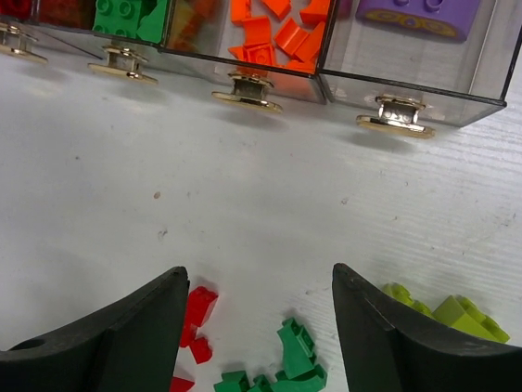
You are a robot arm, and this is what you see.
<question>For the thin green lego seen at (232, 389) to end up at the purple curved brick seen at (449, 19), does it shift right or left?
Options: right | left</question>
<answer>right</answer>
<question>Tell me: right or left, which direction moves the gripper away from the green brick seen at (294, 390)?
Options: left | right</question>
<answer>left</answer>
<question>Starting at the purple curved brick seen at (449, 19) in the picture, would you move down or up to reach the thin green lego seen at (232, 389)?
Options: up | down</question>
<answer>down</answer>
<question>Take the green brick seen at (294, 390) as the reference point: in the frame, is the purple curved brick seen at (449, 19) up or down from it?
Options: down | up</question>
<answer>up</answer>
<question>Can you tell me whether moving the gripper 0.3 m forward would leave its fingertips short of the purple curved brick seen at (449, 19)?
Options: Yes | No</question>
<answer>No</answer>
